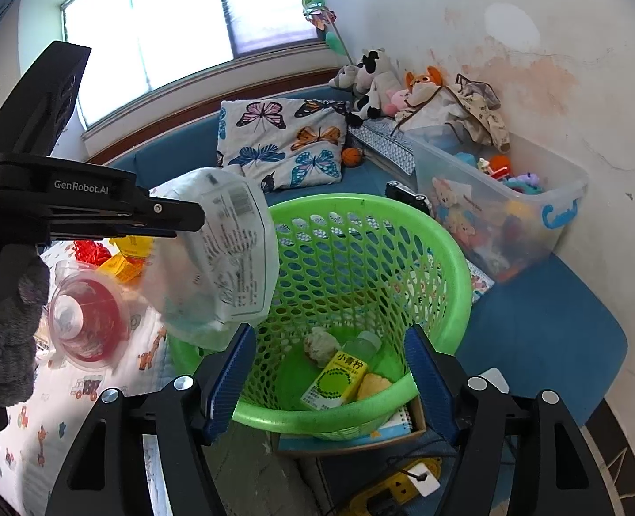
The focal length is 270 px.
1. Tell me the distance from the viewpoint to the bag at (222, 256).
The bag at (222, 256) appears at a camera distance of 0.177 m.
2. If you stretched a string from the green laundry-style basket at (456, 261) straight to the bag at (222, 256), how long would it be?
The segment joining the green laundry-style basket at (456, 261) and the bag at (222, 256) has a length of 0.182 m.
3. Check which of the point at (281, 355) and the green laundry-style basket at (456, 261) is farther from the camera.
Of the point at (281, 355) and the green laundry-style basket at (456, 261), the one sitting further away is the point at (281, 355).
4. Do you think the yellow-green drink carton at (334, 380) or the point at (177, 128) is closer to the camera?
Depth-wise, of the yellow-green drink carton at (334, 380) and the point at (177, 128), the nearer is the yellow-green drink carton at (334, 380).
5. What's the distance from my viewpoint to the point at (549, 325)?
The camera's distance to the point at (549, 325) comes out to 0.400 m.
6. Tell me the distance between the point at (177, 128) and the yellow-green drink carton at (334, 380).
In the real scene, the point at (177, 128) and the yellow-green drink carton at (334, 380) are separated by 1.416 m, point to point.
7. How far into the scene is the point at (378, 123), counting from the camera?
The estimated depth of the point at (378, 123) from the camera is 1.014 m.
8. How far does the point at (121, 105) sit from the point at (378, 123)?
The actual distance between the point at (378, 123) and the point at (121, 105) is close to 1.935 m.
